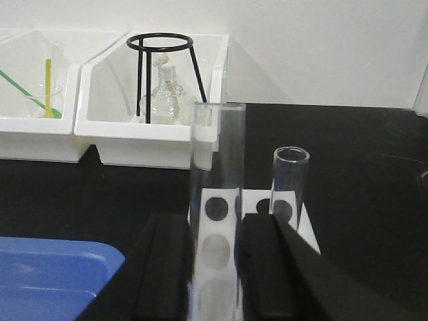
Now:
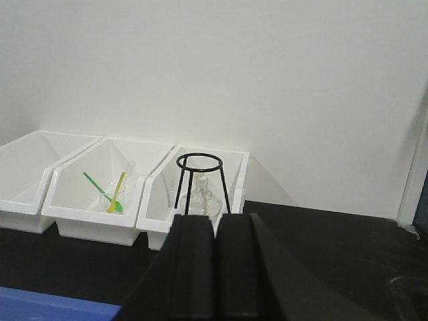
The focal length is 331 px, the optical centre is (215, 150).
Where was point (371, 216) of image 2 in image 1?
[383, 107]
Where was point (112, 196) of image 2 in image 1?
[44, 100]
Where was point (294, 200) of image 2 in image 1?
[288, 96]
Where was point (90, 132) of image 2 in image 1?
[10, 23]
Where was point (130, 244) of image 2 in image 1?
[75, 160]
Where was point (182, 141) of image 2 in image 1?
[138, 27]
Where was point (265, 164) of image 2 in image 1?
[250, 50]
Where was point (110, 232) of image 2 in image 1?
[43, 146]
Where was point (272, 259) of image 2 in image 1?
on the gripper
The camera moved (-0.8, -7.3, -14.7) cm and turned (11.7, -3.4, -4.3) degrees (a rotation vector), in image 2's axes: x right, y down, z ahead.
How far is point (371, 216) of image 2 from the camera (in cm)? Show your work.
In image 1: (383, 107)
Lens distortion: small
With the camera's turn undone = (383, 107) rotated by (-11.7, 3.4, 4.3) degrees = (408, 188)
Shift in x = 408 − 371 = 37 px
Pixels from centre = 408 − 215 = 193 px
Depth = (focal length × move right − pixels from centre × move ahead) ÷ shift = (331 × (-0.8) − 193 × (-14.7)) ÷ 37 = (-264.8 − (-2837.1)) ÷ 37 = 2572.3 ÷ 37 = 69.5 cm
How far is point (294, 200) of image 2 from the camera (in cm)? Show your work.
In image 1: (288, 96)
Lens distortion: small
With the camera's turn undone = (288, 96) rotated by (-11.7, 3.4, 4.3) degrees = (309, 170)
Shift in y = 170 − 200 = -30 px
Pixels from centre = 170 − 150 = 20 px
Depth = (focal length × move down − pixels from centre × move ahead) ÷ shift = (331 × (-7.3) − 20 × (-14.7)) ÷ (-30) = (-2416.3 − (-294)) ÷ (-30) = -2122.3 ÷ (-30) = 70.7 cm
